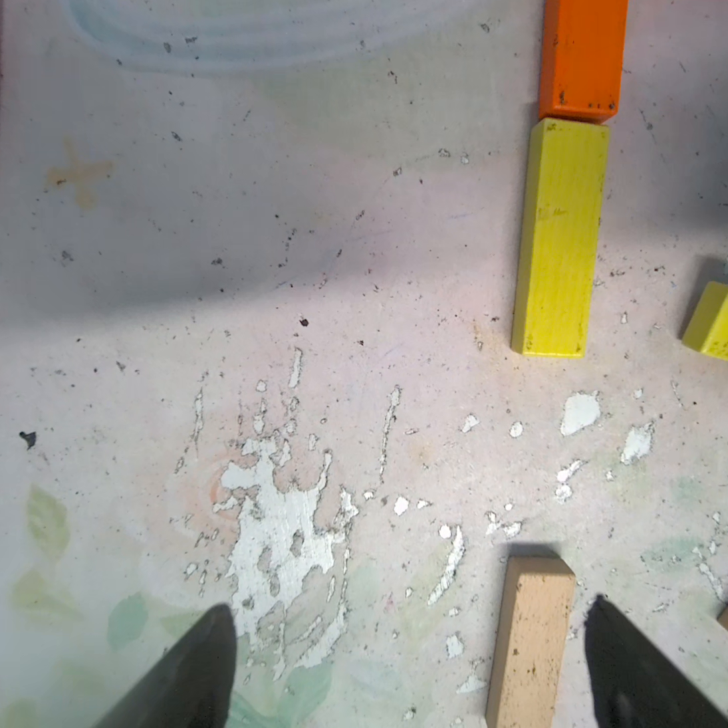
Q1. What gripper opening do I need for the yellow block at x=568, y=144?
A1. Maybe 32 mm.

